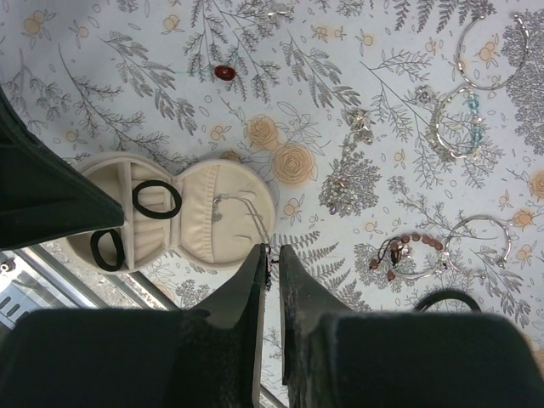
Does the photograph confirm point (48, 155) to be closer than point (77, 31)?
Yes

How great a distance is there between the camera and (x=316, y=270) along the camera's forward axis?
1.097 feet

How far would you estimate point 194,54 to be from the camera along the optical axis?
0.947 ft

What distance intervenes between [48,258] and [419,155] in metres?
0.37

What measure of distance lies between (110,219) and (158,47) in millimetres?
157

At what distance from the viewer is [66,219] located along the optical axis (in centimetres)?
21.7

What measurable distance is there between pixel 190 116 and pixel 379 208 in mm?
197

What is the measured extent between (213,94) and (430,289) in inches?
11.36

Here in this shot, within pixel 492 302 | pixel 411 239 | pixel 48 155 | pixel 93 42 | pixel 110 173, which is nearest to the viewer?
pixel 48 155

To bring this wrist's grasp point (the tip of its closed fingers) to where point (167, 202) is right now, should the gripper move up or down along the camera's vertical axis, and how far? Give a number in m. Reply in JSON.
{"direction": "up", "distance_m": 0.023}

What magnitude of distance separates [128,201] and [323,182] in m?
0.17

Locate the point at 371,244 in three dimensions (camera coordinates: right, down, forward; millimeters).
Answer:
(95, 36, 331)

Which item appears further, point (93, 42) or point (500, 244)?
point (500, 244)

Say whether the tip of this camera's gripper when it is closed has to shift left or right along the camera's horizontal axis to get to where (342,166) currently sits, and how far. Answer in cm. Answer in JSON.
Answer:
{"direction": "right", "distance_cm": 6.5}

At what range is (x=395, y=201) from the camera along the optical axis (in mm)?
323

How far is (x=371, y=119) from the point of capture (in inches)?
12.04

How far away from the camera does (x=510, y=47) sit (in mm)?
297

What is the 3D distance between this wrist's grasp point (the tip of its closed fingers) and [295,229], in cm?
17.6

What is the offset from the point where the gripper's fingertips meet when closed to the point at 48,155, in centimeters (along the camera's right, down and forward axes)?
(-13.8, -5.1, 5.2)

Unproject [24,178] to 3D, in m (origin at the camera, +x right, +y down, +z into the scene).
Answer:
(-0.147, -0.017, 0.193)

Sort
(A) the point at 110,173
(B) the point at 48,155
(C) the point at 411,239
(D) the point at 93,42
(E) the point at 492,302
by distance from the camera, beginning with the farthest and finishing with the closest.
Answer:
1. (E) the point at 492,302
2. (C) the point at 411,239
3. (D) the point at 93,42
4. (A) the point at 110,173
5. (B) the point at 48,155

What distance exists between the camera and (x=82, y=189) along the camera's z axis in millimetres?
215

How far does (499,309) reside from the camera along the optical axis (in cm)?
34.9

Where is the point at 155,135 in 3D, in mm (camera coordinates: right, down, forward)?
(-109, -66, 301)

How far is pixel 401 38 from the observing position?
0.959ft

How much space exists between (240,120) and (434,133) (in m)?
0.18

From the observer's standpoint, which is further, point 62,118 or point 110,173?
point 62,118
